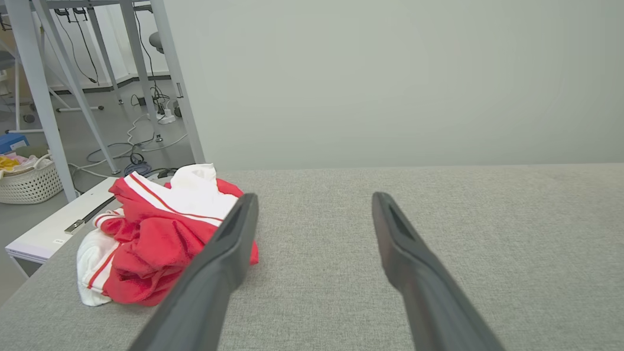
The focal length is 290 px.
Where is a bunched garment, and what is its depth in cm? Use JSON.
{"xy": [161, 240], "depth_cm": 24.8}
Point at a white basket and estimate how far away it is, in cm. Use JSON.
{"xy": [22, 180], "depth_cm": 101.6}
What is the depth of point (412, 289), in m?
0.07
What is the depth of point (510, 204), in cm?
35.0
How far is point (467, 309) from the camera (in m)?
0.06
